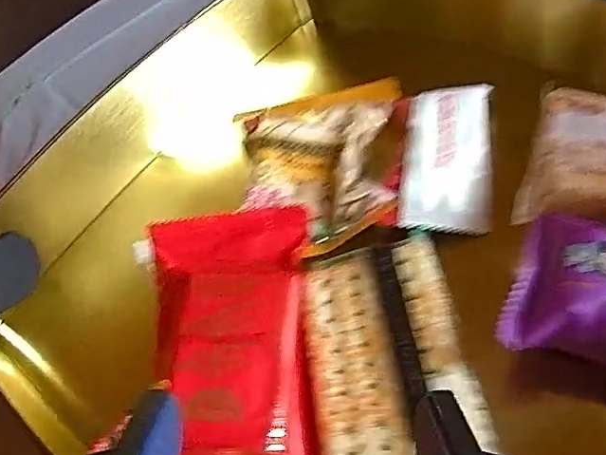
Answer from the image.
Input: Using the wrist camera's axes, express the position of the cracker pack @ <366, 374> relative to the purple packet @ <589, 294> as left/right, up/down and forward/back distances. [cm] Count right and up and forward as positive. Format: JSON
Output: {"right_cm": -6.3, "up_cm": -2.5, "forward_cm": 2.2}
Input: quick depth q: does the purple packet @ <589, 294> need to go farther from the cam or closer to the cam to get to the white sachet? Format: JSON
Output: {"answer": "farther"}
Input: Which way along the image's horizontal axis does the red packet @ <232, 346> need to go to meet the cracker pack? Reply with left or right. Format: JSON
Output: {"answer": "right"}
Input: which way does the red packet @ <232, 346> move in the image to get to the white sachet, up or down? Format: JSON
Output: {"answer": "up"}
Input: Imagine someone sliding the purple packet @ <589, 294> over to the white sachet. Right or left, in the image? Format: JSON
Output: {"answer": "left"}
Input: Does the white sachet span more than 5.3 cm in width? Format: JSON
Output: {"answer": false}
